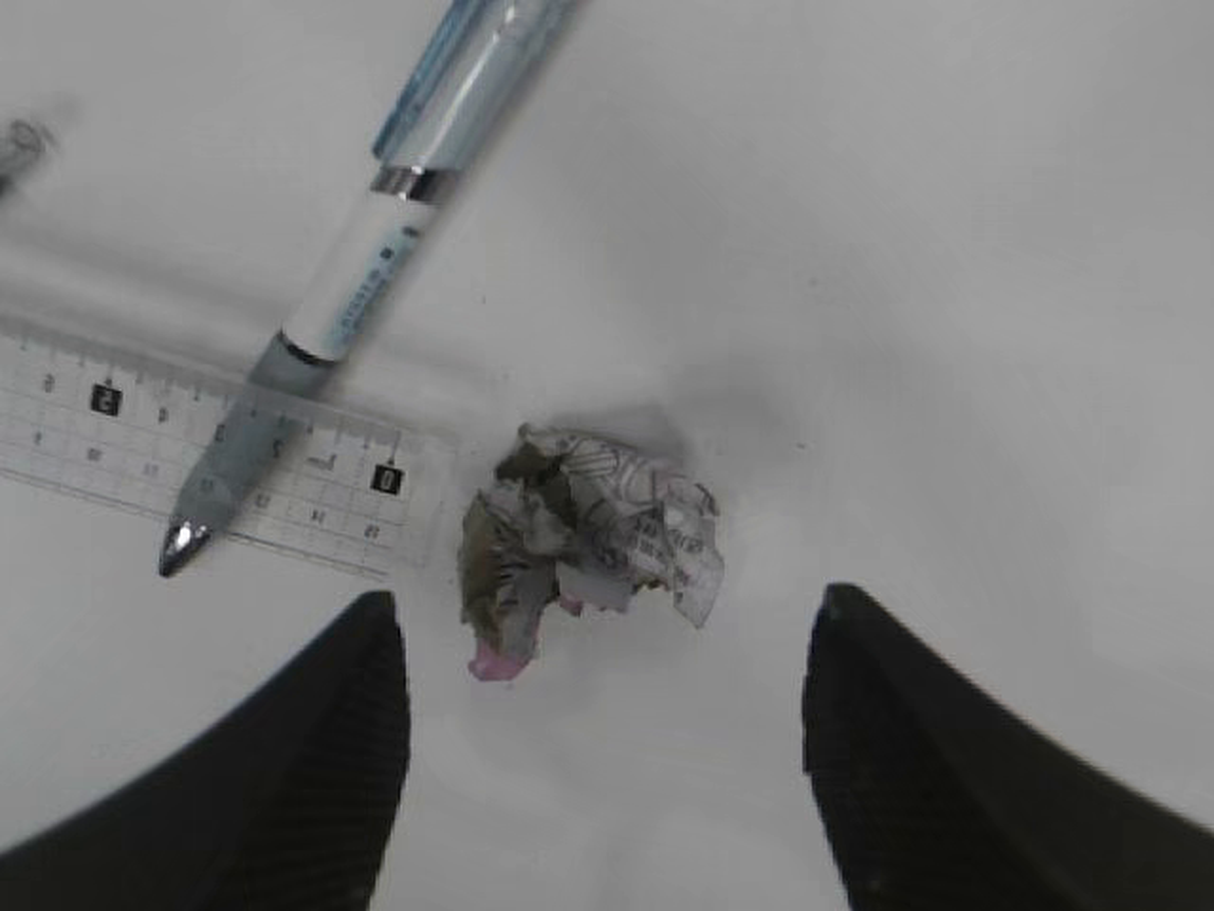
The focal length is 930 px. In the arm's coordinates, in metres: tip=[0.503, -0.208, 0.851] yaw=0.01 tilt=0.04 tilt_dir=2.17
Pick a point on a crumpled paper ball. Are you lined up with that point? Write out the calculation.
Crumpled paper ball: at (588, 539)
Spot straight below the gripper: (603, 439)
Error right in the image ≈ -0.003 m
Error up in the image ≈ -0.016 m
Image right, in the arm's axes = (cos(yaw), sin(yaw)) = (cos(0.01), sin(0.01)) = (1.000, 0.010)
Image up, in the arm's axes = (-sin(yaw), cos(yaw)) = (-0.010, 1.000)
Move = error right × image right + error up × image up = -0.003 × (1.000, 0.010) + (-0.016) × (-0.010, 1.000) = (-0.003, -0.016) m
New position = tip + move = (0.503, -0.208) + (-0.003, -0.016) = (0.500, -0.224) m
Distance to move = √((-0.003)² + (-0.016)²) = 0.016 m
Lined up (within 0.02 m)? 0.016 < 0.02, so yes
